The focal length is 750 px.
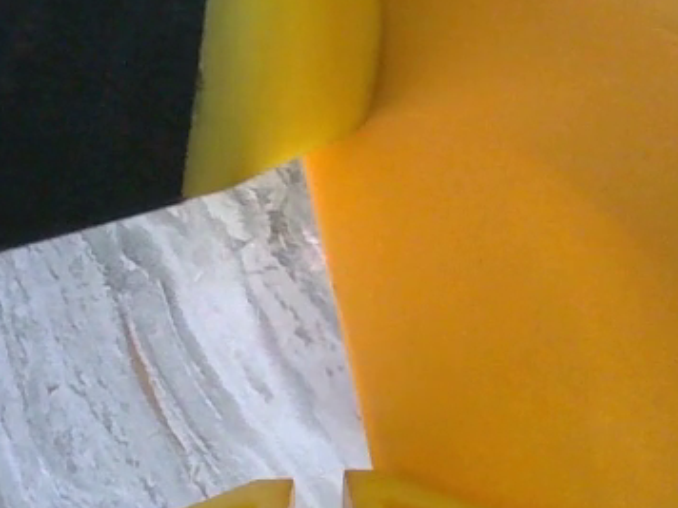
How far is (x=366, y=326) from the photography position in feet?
0.32

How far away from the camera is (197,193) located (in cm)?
6.1

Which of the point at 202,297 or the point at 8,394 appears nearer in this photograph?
the point at 202,297

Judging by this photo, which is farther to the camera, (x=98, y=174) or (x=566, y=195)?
(x=566, y=195)

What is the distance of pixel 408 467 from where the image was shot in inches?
3.84

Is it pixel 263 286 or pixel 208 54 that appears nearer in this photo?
pixel 208 54

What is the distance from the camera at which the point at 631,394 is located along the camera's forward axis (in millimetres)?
84

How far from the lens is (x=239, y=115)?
6.3cm

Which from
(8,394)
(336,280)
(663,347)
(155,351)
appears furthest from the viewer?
(8,394)

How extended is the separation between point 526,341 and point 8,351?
10.3 cm

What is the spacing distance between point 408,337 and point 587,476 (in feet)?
0.09

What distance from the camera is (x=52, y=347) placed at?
0.448ft

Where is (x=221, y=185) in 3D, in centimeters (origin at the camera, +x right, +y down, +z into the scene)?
(-1.0, -0.6, 6.3)

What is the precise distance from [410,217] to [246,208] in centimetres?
2.8

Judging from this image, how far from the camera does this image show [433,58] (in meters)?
0.09

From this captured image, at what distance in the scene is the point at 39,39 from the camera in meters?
0.05

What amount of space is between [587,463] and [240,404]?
53 millimetres

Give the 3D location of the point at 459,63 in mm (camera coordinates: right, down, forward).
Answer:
(14, -23, 88)

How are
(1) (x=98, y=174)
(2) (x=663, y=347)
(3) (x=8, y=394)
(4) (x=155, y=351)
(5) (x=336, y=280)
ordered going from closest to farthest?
(1) (x=98, y=174) < (2) (x=663, y=347) < (5) (x=336, y=280) < (4) (x=155, y=351) < (3) (x=8, y=394)

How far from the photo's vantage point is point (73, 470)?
0.460 feet

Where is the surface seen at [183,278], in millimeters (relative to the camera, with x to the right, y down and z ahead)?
(-25, 4, 117)

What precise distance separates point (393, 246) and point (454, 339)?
1.4 centimetres
